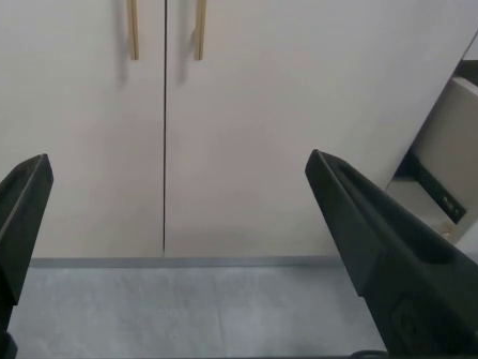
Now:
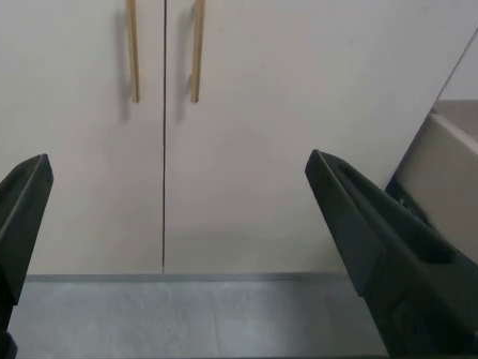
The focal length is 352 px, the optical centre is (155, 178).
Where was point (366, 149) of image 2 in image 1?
[381, 116]
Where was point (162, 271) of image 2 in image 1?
[162, 255]
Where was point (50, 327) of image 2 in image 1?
[45, 313]
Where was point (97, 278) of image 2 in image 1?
[95, 263]
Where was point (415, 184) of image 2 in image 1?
[433, 157]
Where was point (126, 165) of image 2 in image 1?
[124, 133]
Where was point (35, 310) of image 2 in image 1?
[30, 296]
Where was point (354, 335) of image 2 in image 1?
[364, 322]
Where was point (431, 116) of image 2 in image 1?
[452, 80]
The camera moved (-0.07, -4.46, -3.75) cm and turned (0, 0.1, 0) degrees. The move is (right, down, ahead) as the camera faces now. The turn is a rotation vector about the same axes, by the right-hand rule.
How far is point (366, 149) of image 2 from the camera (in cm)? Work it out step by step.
In image 1: (381, 116)
Lens distortion: small
Corrected for the turn = (381, 116) rotated by (0, -0.1, 0) degrees = (380, 116)
Disparity in y = 116 - 149 = -33 px
Pixels from centre = 116 - 178 = -62 px
Depth = (focal length · move down - pixels from centre · move ahead) / disparity = (352 · (-4.46) - (-62) · (-3.75)) / (-33) = (-1569.92 - 232.5) / (-33) = -1802.42 / (-33) = 54.6 cm
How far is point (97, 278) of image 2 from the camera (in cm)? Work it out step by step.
In image 1: (95, 263)
Lens distortion: small
Corrected for the turn = (95, 263) rotated by (0, -0.1, 0) degrees = (94, 263)
Disparity in y = 263 - 278 = -15 px
Pixels from centre = 263 - 178 = 85 px
Depth = (focal length · move down - pixels from centre · move ahead) / disparity = (352 · (-4.46) - 85 · (-3.75)) / (-15) = (-1569.92 - (-318.75)) / (-15) = -1251.17 / (-15) = 83.4 cm
